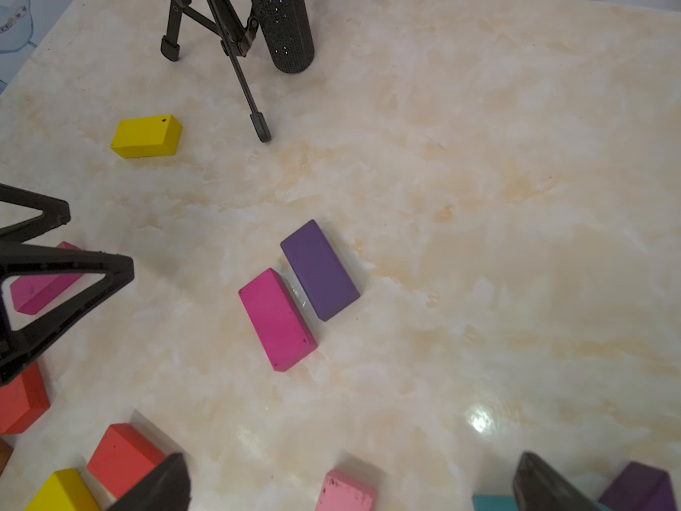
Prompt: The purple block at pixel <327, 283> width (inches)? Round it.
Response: 1 in.

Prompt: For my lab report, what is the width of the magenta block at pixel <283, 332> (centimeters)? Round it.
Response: 3 cm.

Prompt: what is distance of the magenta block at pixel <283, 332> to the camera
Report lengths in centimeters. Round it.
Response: 21 cm.

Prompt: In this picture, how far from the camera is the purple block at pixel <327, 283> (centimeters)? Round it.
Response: 22 cm.

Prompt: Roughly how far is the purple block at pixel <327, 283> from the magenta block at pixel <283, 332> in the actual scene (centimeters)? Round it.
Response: 4 cm.

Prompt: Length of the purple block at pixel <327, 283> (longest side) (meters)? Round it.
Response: 0.06 m.

